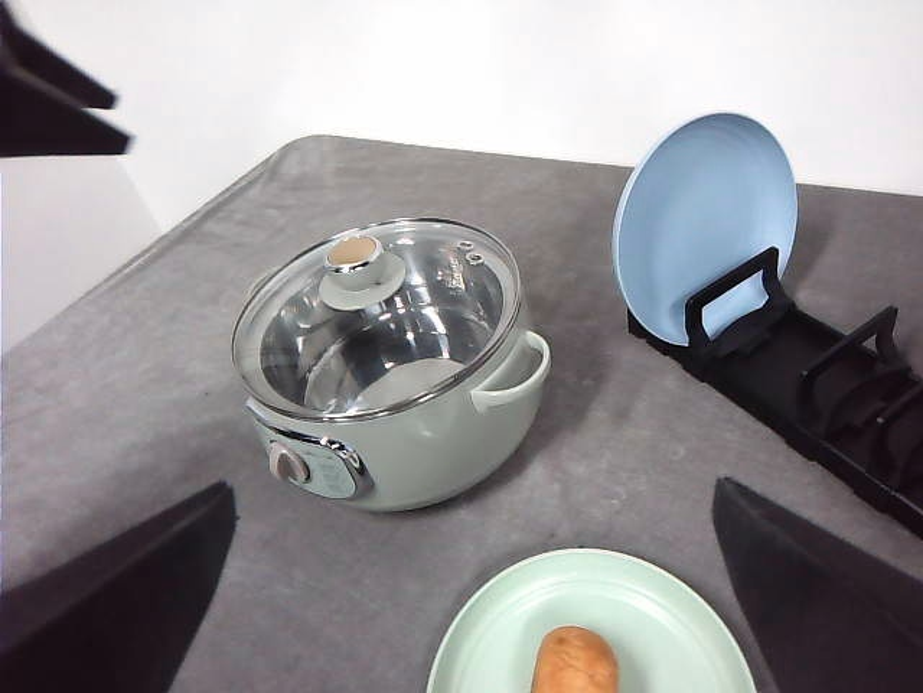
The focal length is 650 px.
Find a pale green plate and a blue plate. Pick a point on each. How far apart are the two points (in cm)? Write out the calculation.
Pale green plate: at (671, 643), depth ≈ 42.9 cm
Blue plate: at (710, 198), depth ≈ 58.7 cm
Offset across the image ≈ 33.6 cm
Depth offset = 58.7 − 42.9 = 15.8 cm
Distance = √(offset across the image² + depth offset²) = √(33.6² + 15.8²) = 37.1 cm
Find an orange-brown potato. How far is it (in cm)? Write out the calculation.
Pixel: (574, 663)
Edges: (537, 659), (616, 659)
Apparent span = 616 − 537 = 79 px
True span ≈ 4.8 cm
Distance from the camera = focal length × true span ÷ apparent span = 650 × 4.8 ÷ 79 = 39.5 cm
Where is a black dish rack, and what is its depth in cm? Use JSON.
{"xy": [844, 400], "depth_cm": 51.8}
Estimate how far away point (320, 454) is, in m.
0.465
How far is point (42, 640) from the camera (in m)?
0.073
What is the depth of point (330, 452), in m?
0.461
